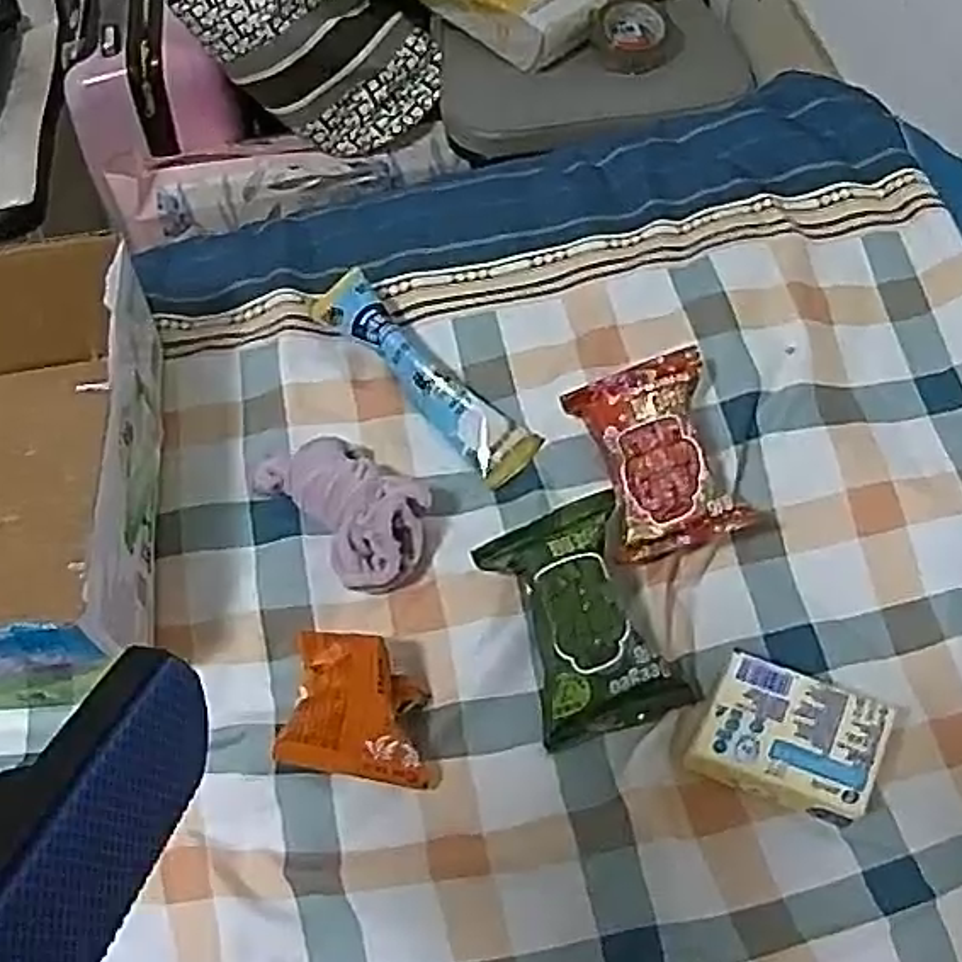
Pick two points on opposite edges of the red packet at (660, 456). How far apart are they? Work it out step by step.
Real span ≈ 11.1 cm
Opposite edges: (627, 367), (695, 548)
Span in pixels = √((695 − 627)² + (548 − 367)²) = 193 px
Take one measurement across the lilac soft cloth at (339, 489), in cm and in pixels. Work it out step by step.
Real span ≈ 9.5 cm
Opposite edges: (299, 448), (416, 567)
Span in pixels = √((416 − 299)² + (567 − 448)²) = 167 px
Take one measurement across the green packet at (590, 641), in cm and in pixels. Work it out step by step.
Real span ≈ 11.9 cm
Opposite edges: (540, 518), (626, 727)
Span in pixels = √((626 − 540)² + (727 − 518)²) = 226 px
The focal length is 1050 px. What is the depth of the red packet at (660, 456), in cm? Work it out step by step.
Depth = focal length × real span / span in pixels = 1050 × 11.1 / 193 = 60.4 cm
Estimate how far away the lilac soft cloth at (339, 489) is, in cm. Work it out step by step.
Depth = focal length × real span / span in pixels = 1050 × 9.5 / 167 = 59.7 cm
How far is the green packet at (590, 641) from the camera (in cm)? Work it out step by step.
Depth = focal length × real span / span in pixels = 1050 × 11.9 / 226 = 55.3 cm
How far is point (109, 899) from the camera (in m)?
0.083
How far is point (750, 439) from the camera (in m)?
0.631
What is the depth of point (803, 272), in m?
0.699
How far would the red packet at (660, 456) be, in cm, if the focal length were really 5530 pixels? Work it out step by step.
Depth = focal length × real span / span in pixels = 5530 × 11.1 / 193 = 318.0 cm
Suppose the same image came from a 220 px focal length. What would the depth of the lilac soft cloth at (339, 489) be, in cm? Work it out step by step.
Depth = focal length × real span / span in pixels = 220 × 9.5 / 167 = 12.5 cm
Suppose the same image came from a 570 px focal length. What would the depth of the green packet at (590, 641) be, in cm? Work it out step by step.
Depth = focal length × real span / span in pixels = 570 × 11.9 / 226 = 30.0 cm
